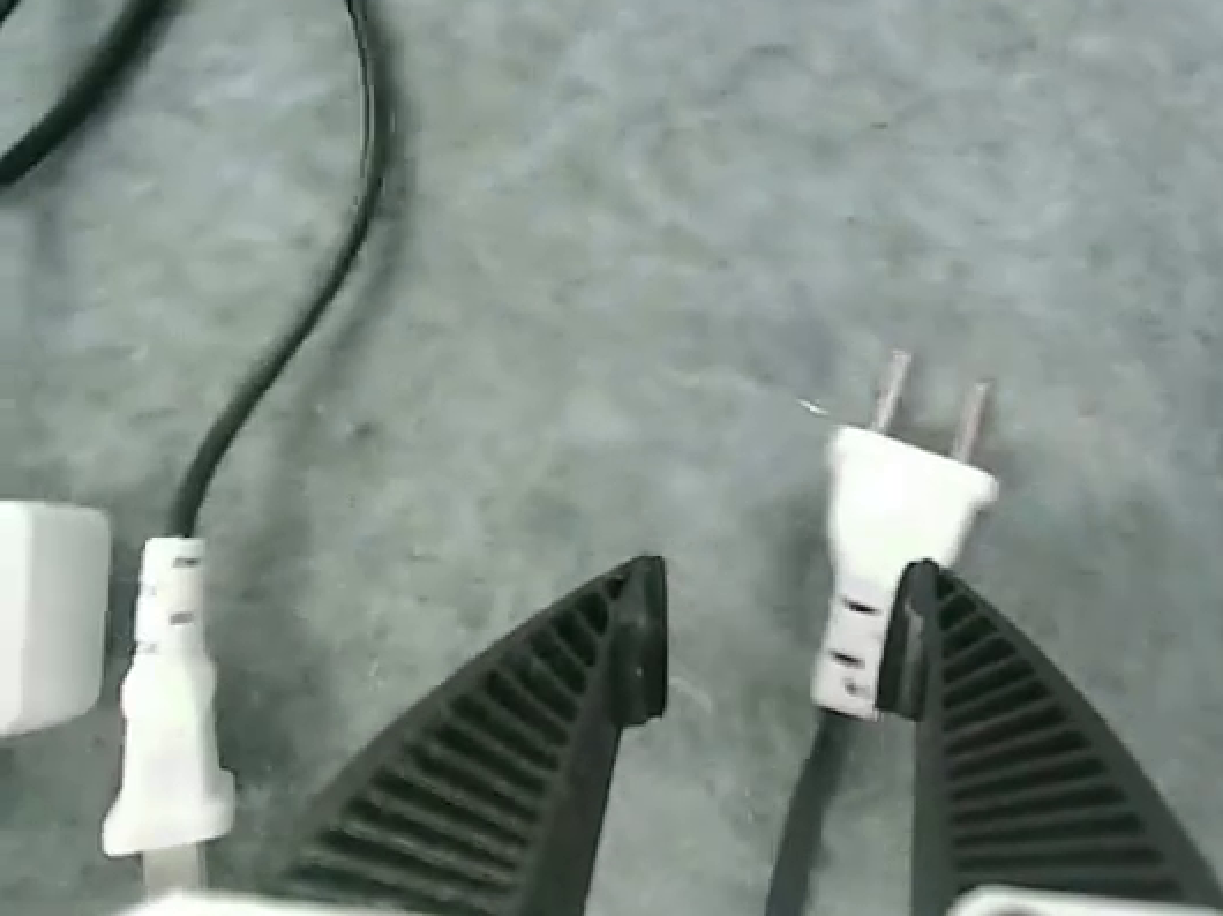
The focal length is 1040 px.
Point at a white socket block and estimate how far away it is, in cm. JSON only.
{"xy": [38, 614], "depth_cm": 13.9}
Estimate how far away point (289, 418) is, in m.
0.167
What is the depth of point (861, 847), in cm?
16.1
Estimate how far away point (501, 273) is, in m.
0.175
